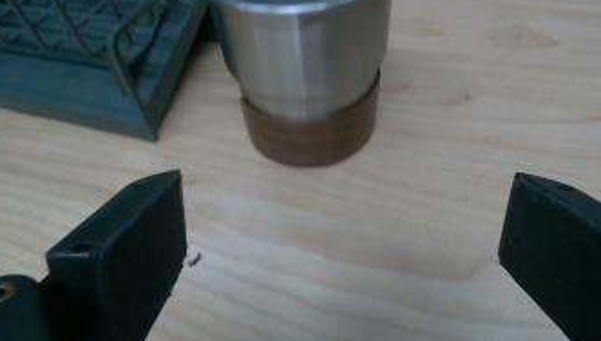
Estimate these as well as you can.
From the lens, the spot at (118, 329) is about 2.5in away.
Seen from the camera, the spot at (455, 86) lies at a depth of 8.6in.
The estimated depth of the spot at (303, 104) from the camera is 6.1in.
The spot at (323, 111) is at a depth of 6.3in.
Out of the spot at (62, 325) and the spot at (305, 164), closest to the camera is the spot at (62, 325).
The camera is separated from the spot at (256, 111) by 6.7in.
